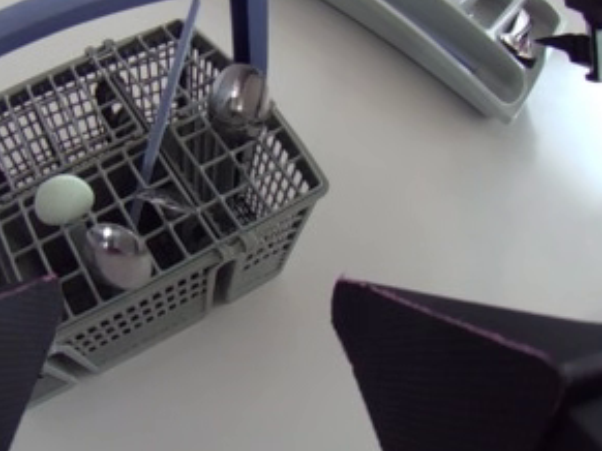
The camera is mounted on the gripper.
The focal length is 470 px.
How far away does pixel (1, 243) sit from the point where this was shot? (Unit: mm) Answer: It's 184 mm away.
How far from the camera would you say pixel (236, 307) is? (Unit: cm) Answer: It's 31.7 cm away.
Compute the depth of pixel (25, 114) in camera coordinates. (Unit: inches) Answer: Somewhere near 8.7 in.
